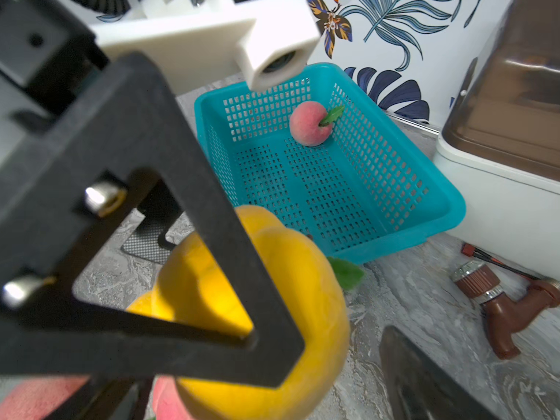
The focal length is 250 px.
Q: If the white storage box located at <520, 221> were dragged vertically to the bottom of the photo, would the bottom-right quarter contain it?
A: Yes
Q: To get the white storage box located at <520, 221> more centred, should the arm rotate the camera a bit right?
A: Yes
